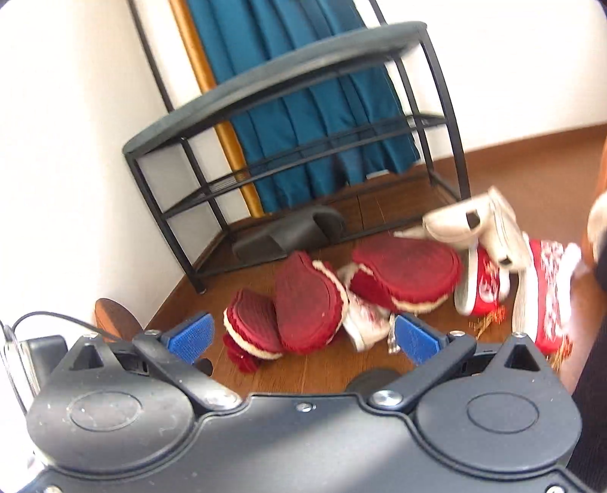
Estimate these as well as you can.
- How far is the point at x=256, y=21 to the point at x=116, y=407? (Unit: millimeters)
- Straight line: 908 millimeters.
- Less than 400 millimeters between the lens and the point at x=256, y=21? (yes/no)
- No
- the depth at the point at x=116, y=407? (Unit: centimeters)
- 4.4 centimeters from the camera.
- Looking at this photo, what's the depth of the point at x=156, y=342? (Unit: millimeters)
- About 78 millimeters from the camera.
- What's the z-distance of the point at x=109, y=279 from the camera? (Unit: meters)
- Around 0.586 meters.
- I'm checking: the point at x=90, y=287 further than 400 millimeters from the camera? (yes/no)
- Yes
